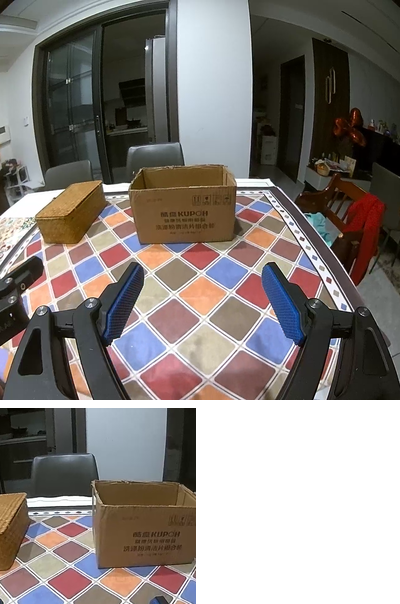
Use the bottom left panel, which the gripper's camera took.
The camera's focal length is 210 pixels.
1. Tell me the distance between the point at (34, 544) and the open cardboard box @ (147, 528). (Unit: cm) Round it.
29 centimetres
2. So how far away from us is the open cardboard box @ (147, 528) in this picture (cm)? Round it.
41 centimetres
3. What is the distance between the point at (125, 504) and the point at (99, 508), measured point to point (cm)? Round it.
17 centimetres
4. Depth check: which is nearer the camera, the point at (34, 556) or the point at (99, 508)?
The point at (99, 508)
